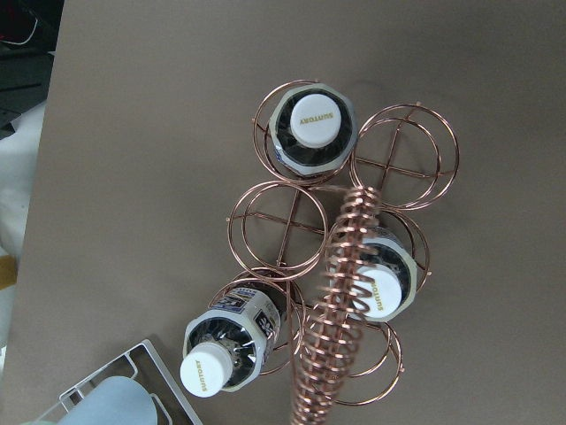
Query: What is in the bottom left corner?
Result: A white rack holding a light blue item
Query: How far away does point (455, 246) sit from the point where this was shot (metres)? Leave out the unit.
Result: 0.446
Query: Check the photo: how much farther is point (196, 182) than the coiled handle near (340, 292) (metres)? Leave out the unit.
Result: 0.198
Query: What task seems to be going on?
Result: Bottles seem to be being put into or taken out of a copper wire holder.
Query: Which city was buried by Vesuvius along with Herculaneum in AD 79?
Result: Pompeii was buried along with Herculaneum.
Query: Roughly how far is the coiled handle near (340, 292) from point (196, 182) in the actual scene (metres)? Leave out the unit.
Result: 0.260
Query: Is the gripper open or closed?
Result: Can't tell, no gripper is visible
